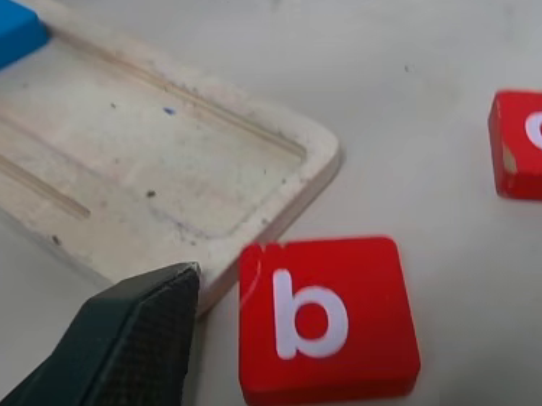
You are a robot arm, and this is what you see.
Now find how far the point at (19, 320) is from the point at (169, 52). (in millimetres) Approximately 86 millimeters.
Is it the point at (484, 281) or the point at (90, 304) that's closer to the camera? The point at (90, 304).
Let me check the distance from the point at (336, 341) to the point at (484, 281). (in millimetres) Approximately 34 millimeters.
Calculate the distance from the point at (90, 304) to the point at (312, 301). (in millimetres) Approximately 39 millimeters.
Please tell me whether the point at (169, 52) or the point at (336, 341) is farther from the camera. The point at (169, 52).
The point at (19, 320): more than 60 millimeters from the lens or not? Yep.
How far from the camera would you say the point at (463, 106) is in millimetres? Approximately 143 millimeters.
depth of the point at (312, 301)
(in millimetres) Approximately 101 millimeters.
